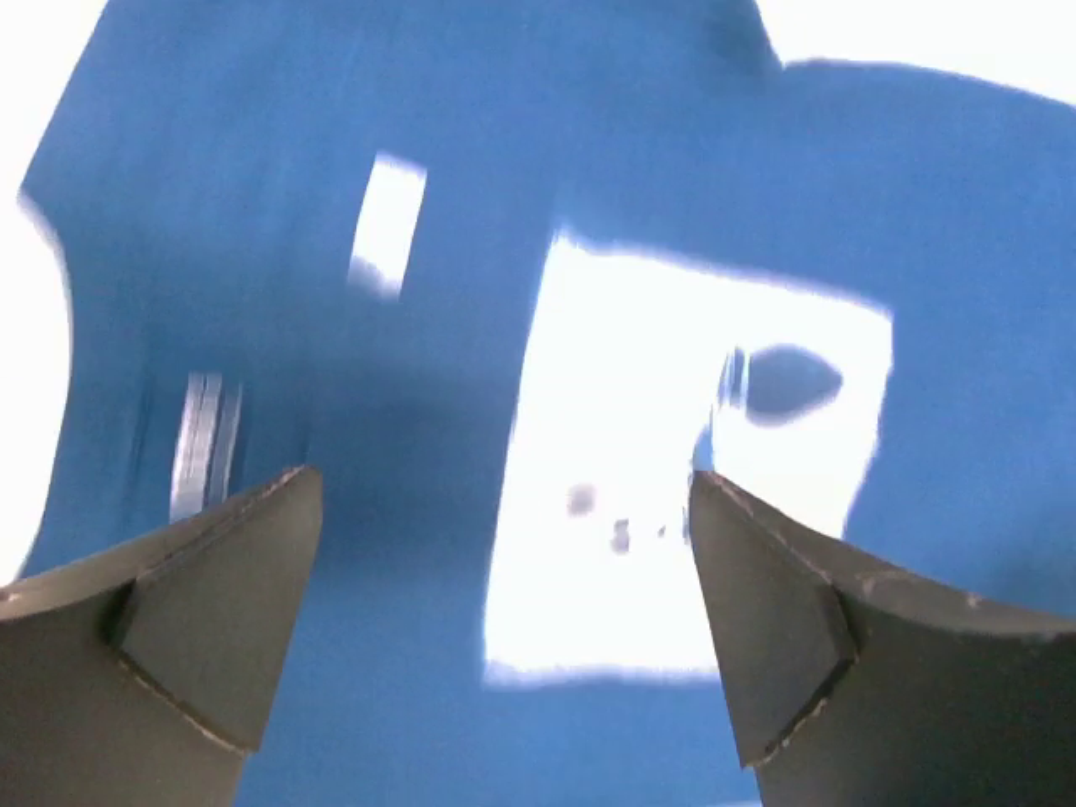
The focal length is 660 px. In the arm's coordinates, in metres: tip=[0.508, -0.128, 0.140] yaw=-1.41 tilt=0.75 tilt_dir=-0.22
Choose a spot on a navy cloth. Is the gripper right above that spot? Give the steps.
Navy cloth: pixel (199, 172)
Spot straight below the gripper: (417, 395)
Gap right in the picture ≈ -0.071 m
Gap up in the picture ≈ 0.080 m
Picture right, in the arm's axes = (cos(yaw), sin(yaw)) = (cos(-1.41), sin(-1.41)) = (0.160, -0.987)
Picture up, in the arm's axes = (-sin(yaw), cos(yaw)) = (0.987, 0.160)
Move = gap right * picture right + gap up * picture up = -0.071 * (0.160, -0.987) + 0.080 * (0.987, 0.160) = (0.068, 0.083) m
New position = tip + move = (0.508, -0.128) + (0.068, 0.083) = (0.576, -0.045) m
Length of the move = sqrt(0.068^2 + 0.083^2) = 0.107 m
Lined up (within 0.02 m)? 0.107 >= 0.02, so no
